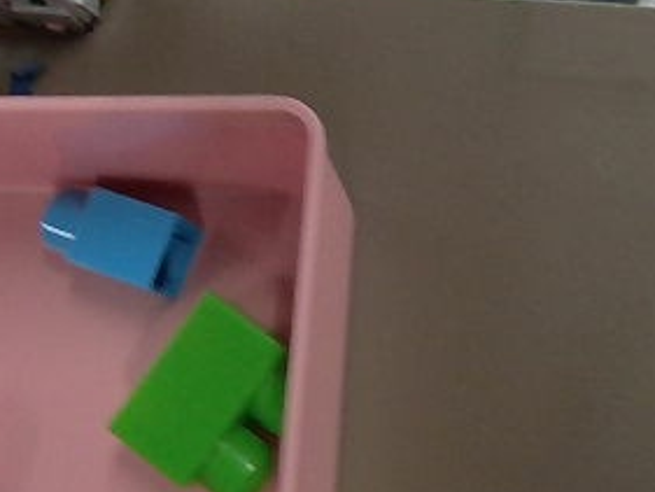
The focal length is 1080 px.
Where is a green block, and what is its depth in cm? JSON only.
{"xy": [213, 385], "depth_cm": 39.7}
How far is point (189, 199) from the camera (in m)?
0.442
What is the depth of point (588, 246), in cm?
40.7
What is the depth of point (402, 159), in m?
0.428
